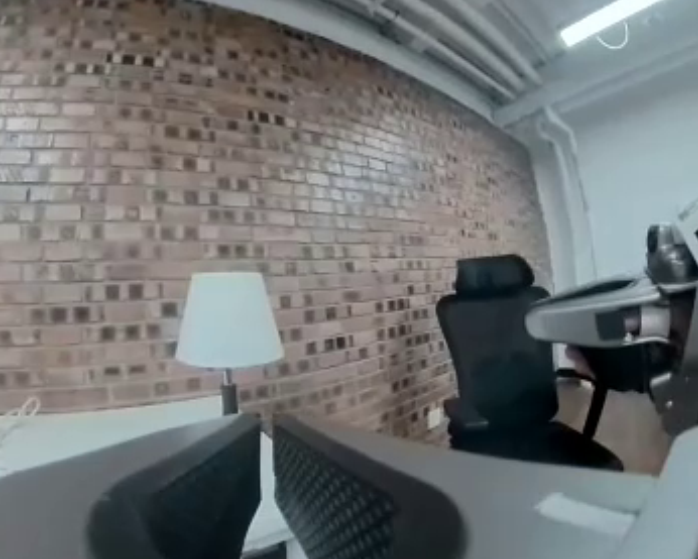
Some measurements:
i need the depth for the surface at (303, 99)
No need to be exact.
roughly 1.2 m

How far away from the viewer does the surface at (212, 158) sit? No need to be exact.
roughly 0.9 m

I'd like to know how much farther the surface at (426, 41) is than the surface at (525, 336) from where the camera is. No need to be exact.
roughly 0.3 m

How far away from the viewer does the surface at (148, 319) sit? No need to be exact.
roughly 0.8 m

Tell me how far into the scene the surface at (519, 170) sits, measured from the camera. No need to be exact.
roughly 2.8 m

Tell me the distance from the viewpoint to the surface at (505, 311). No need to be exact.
roughly 1.3 m

